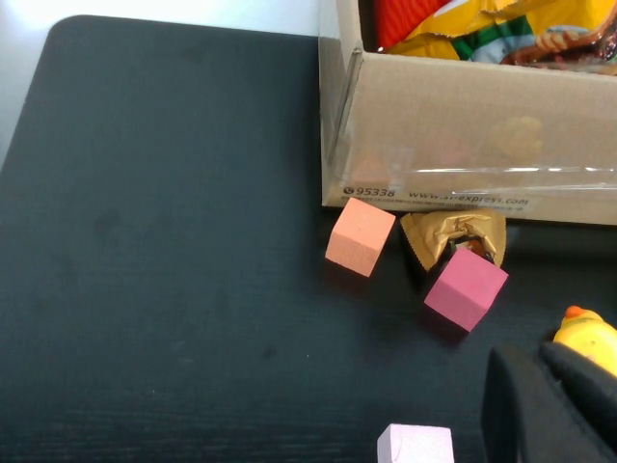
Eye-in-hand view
> For this image, determine the depth of pixel (403, 212).
a) 93cm b) 26cm c) 49cm
c
> Estimate the distance from the camera to pixel (229, 154).
a) 52cm b) 94cm
a
> From where this photo was taken, how far away is pixel (455, 427)?
a) 72cm b) 39cm
b
